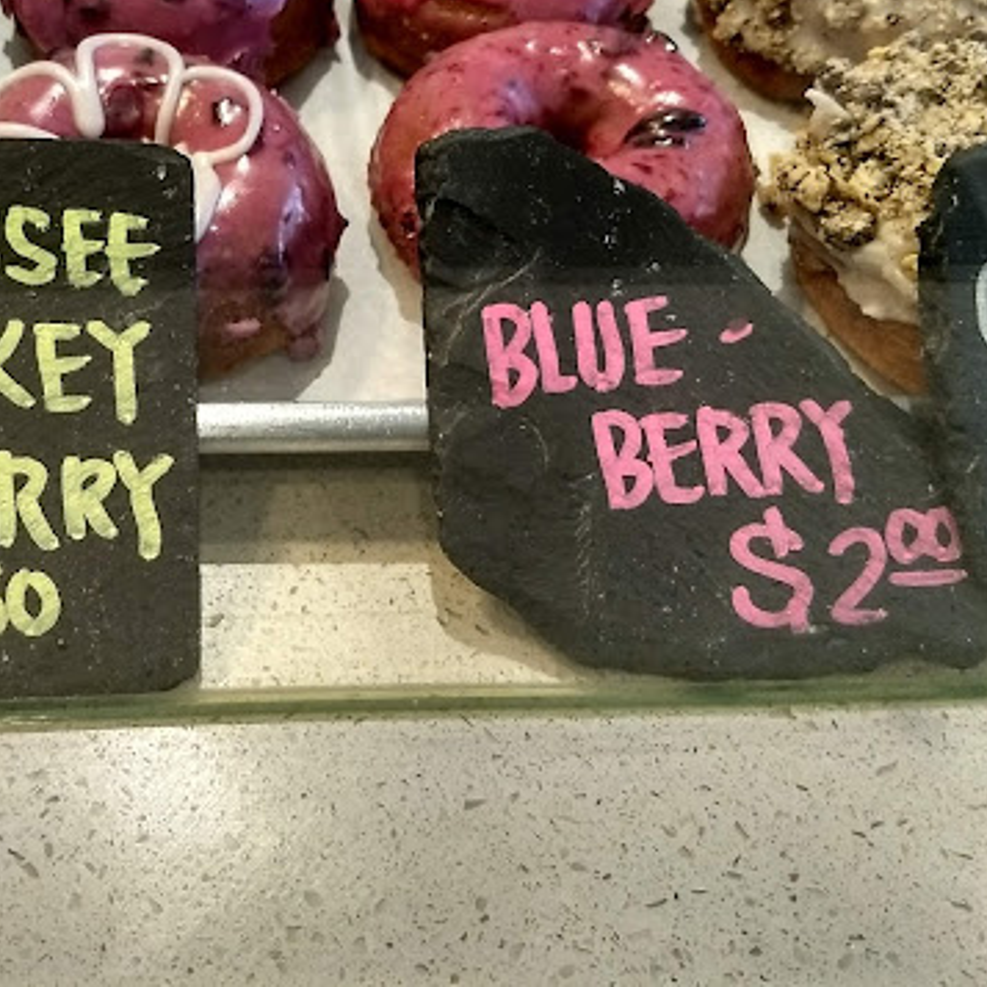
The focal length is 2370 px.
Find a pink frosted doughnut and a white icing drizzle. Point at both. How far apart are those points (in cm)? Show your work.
Pink frosted doughnut: pixel (579, 111), depth ≈ 59.1 cm
White icing drizzle: pixel (167, 109), depth ≈ 56.1 cm
Gap across the image ≈ 10.1 cm
Depth gap = 59.1 - 56.1 = 3.0 cm
Straight-line distance = sqrt(gap across the image^2 + depth gap^2) = sqrt(10.1^2 + 3.0^2) = 10.5 cm
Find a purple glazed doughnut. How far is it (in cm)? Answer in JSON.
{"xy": [230, 167], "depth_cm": 55.0}
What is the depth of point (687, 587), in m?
0.443
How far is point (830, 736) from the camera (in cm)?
49.6
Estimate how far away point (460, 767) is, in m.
0.486
